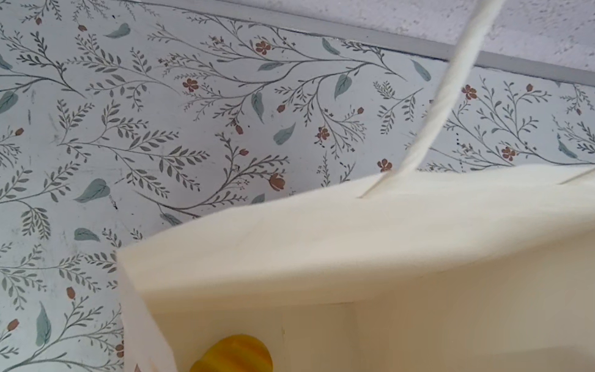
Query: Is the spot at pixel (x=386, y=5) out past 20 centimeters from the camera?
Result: Yes.
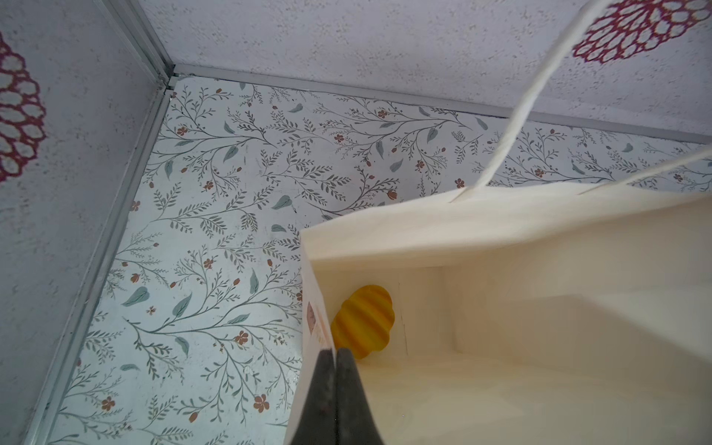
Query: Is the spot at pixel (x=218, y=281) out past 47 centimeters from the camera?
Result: No.
